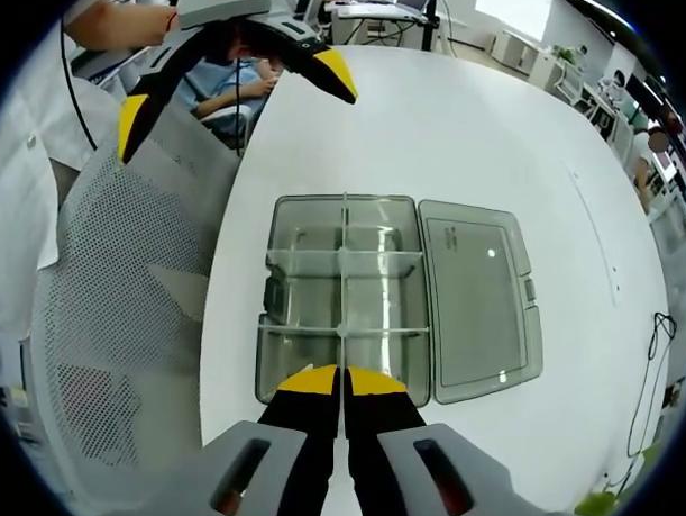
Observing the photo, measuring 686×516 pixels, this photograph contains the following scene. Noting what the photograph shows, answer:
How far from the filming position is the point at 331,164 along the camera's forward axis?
0.864 feet

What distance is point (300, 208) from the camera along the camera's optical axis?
19.6 cm

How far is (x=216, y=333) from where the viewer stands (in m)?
0.190

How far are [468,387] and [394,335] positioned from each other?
76 mm

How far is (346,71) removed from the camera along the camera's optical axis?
127 mm

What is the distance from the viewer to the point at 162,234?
0.186 metres

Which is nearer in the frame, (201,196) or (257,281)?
(257,281)

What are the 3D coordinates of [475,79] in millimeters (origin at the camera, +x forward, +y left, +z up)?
(395, -329, 446)

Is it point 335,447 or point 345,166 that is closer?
point 335,447

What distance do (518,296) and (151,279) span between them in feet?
1.129

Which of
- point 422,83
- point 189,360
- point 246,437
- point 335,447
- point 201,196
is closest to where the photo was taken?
point 246,437

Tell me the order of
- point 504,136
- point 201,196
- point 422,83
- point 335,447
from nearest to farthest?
point 335,447 < point 201,196 < point 504,136 < point 422,83

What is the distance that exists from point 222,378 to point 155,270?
12.1 centimetres

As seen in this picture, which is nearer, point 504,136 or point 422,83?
point 504,136

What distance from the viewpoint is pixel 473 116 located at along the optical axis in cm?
31.4

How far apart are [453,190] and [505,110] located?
1.076 ft

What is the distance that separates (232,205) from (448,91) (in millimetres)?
440

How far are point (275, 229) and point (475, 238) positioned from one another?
174 mm

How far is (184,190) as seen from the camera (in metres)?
0.209

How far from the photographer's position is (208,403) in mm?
163

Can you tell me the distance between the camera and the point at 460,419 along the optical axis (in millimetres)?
153

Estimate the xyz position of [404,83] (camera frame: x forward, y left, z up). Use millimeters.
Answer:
(354, -118, 334)

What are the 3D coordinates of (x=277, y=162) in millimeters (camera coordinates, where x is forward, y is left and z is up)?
(269, 80, 118)
